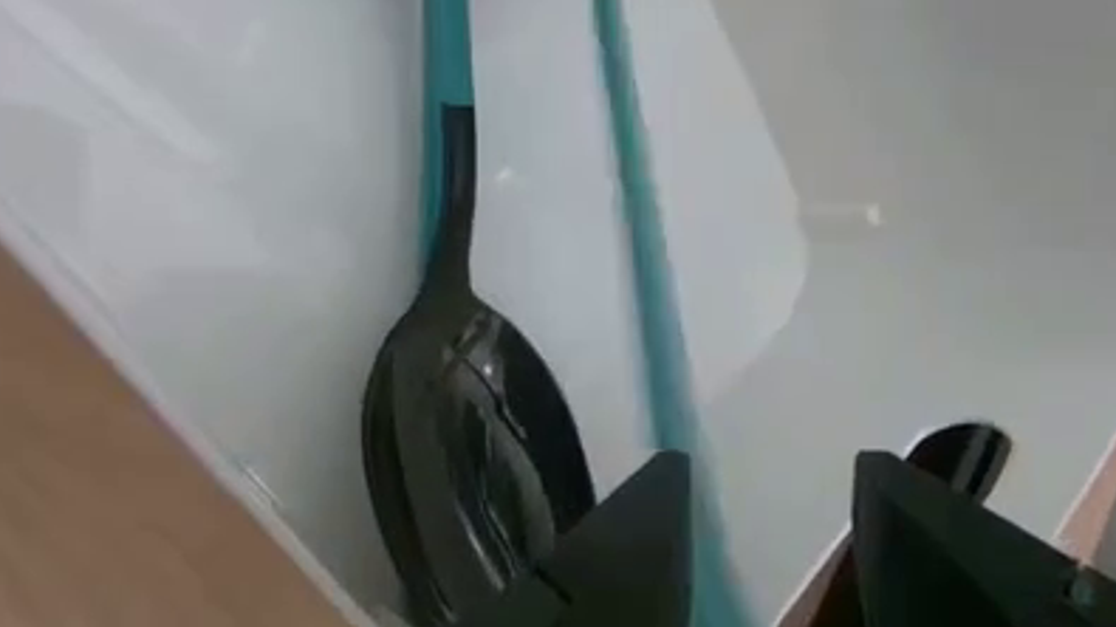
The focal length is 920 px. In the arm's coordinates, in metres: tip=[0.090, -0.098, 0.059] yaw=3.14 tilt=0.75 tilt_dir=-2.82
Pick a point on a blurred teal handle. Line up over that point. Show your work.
Blurred teal handle: pixel (679, 427)
Going straight down, the gripper lands at: (554, 413)
Gap right in the image ≈ 0.042 m
Gap up in the image ≈ -0.013 m
Image right, in the arm's axes = (cos(yaw), sin(yaw)) = (cos(3.14), sin(3.14)) = (-1.000, 0.002)
Image up, in the arm's axes = (-sin(yaw), cos(yaw)) = (-0.002, -1.000)
Move = gap right × image right + gap up × image up = 0.042 × (-1.000, 0.002) + (-0.013) × (-0.002, -1.000) = (-0.042, 0.013) m
Goal = tip + move = (0.090, -0.098) + (-0.042, 0.013) = (0.048, -0.085) m
Length of the move = √((-0.042)² + 0.013²) = 0.044 m
Lined up already (within 0.02 m)? 0.044 ≥ 0.02, so no
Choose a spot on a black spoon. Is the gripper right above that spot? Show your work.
Black spoon: pixel (467, 439)
Going straight down, the gripper lands at: (554, 413)
Gap right in the image ≈ -0.015 m
Gap up in the image ≈ -0.002 m
Image right, in the arm's axes = (cos(yaw), sin(yaw)) = (cos(3.14), sin(3.14)) = (-1.000, 0.002)
Image up, in the arm's axes = (-sin(yaw), cos(yaw)) = (-0.002, -1.000)
Move = gap right × image right + gap up × image up = -0.015 × (-1.000, 0.002) + (-0.002) × (-0.002, -1.000) = (0.015, 0.002) m
Goal = tip + move = (0.090, -0.098) + (0.015, 0.002) = (0.105, -0.096) m
Length of the move = √(0.015² + 0.002²) = 0.015 m
Lined up (within 0.02 m)? 0.015 < 0.02, so yes
